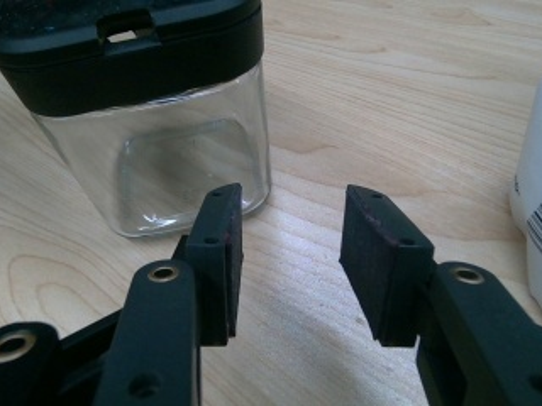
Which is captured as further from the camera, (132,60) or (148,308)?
(132,60)

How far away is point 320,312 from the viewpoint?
128mm

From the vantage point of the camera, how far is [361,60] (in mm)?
227

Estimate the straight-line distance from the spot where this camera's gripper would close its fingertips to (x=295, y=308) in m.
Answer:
0.035

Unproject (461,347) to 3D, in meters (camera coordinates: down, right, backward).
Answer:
(0.022, 0.029, -0.057)

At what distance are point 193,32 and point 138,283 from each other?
61mm

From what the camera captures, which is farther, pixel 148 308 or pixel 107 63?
pixel 107 63

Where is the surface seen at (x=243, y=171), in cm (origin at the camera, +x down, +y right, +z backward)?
(-1.2, -1.0, -13.7)

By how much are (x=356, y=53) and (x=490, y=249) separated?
0.148m

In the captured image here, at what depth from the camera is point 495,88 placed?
0.658 ft

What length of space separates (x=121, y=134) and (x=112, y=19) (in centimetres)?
3.1

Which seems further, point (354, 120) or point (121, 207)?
point (354, 120)

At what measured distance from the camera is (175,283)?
0.066 meters

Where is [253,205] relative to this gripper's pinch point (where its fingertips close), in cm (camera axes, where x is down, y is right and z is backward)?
(-0.5, -1.4, -4.0)

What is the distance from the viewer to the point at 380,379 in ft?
0.371

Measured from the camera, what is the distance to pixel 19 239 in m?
0.157

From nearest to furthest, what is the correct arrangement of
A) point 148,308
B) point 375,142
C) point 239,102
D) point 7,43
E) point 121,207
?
point 148,308, point 7,43, point 239,102, point 121,207, point 375,142

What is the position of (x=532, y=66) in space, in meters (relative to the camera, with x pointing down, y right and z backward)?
(-0.078, 0.149, -0.211)

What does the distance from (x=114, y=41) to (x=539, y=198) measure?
0.442 feet

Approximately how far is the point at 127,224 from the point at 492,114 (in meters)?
0.182

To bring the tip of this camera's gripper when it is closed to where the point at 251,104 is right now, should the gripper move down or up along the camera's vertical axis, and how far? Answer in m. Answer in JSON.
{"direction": "up", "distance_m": 0.038}

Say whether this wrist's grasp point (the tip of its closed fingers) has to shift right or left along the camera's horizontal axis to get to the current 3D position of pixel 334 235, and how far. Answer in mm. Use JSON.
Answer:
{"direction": "right", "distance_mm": 19}

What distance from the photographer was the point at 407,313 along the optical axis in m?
0.076

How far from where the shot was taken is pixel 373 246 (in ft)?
0.265

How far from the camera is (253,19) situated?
0.096 m

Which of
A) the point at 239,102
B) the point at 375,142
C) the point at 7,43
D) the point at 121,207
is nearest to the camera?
the point at 7,43

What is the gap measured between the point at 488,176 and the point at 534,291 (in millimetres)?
56
